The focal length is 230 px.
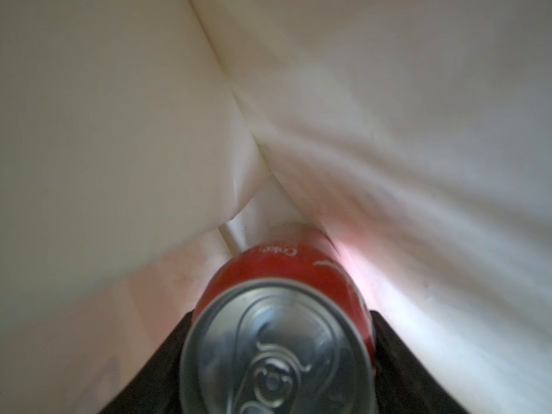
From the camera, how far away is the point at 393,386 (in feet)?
0.226

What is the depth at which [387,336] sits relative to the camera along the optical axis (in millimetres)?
76

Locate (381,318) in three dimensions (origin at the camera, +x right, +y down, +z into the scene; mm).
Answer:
(39, 38, 85)

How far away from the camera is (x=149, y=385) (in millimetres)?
65

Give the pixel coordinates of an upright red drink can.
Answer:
(282, 269)

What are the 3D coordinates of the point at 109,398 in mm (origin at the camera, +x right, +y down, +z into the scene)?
(-127, 137, 192)

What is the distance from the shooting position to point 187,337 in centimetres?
7.3

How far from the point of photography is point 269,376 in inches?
2.79

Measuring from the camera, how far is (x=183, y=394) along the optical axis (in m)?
0.073

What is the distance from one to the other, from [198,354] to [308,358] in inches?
1.30

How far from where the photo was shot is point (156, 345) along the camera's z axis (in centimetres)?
18.9

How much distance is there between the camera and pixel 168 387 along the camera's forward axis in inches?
2.78

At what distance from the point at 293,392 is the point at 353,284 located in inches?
1.40

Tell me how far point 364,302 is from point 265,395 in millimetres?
41
